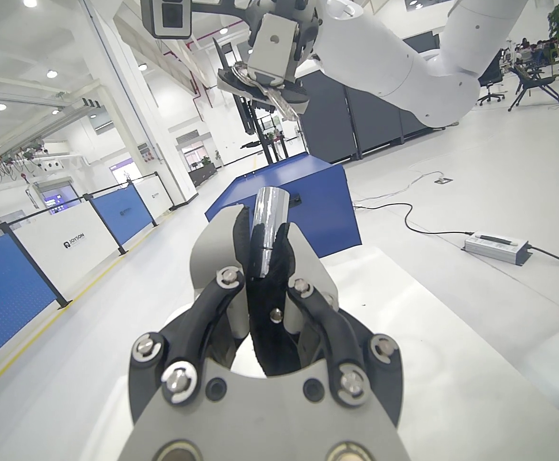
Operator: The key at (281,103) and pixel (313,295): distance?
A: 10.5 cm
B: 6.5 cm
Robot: A
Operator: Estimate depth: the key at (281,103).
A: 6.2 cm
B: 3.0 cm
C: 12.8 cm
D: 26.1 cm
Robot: C
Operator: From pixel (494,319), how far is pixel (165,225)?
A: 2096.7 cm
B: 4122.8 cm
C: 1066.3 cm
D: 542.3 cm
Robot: D
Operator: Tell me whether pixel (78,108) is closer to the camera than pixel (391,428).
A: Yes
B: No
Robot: B
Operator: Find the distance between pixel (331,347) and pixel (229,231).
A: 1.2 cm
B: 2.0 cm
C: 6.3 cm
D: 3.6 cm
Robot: C
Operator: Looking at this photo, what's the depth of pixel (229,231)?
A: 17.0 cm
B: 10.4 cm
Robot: B
